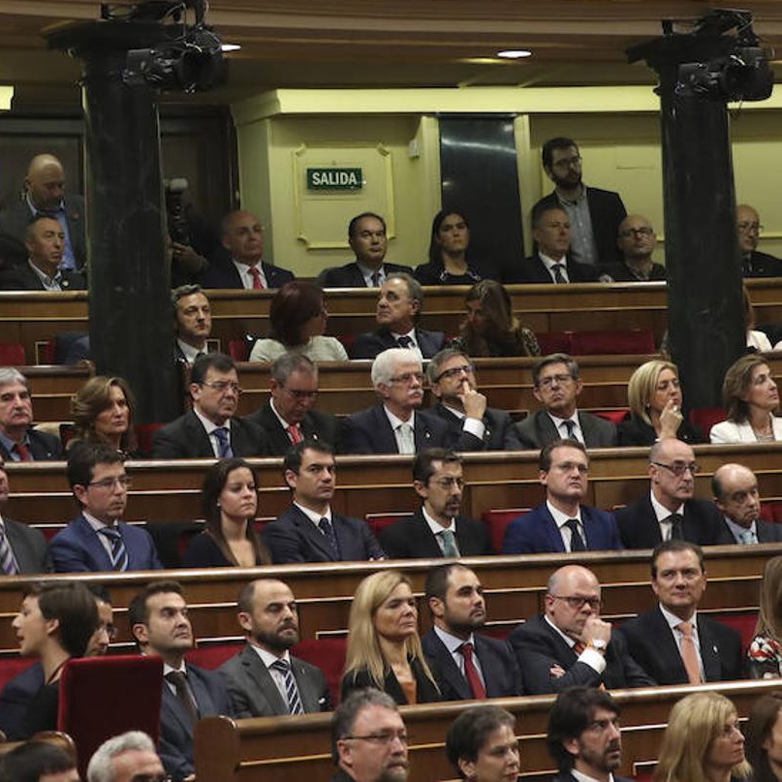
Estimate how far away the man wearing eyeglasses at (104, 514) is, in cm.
957.0
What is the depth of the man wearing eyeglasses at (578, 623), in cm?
944.5
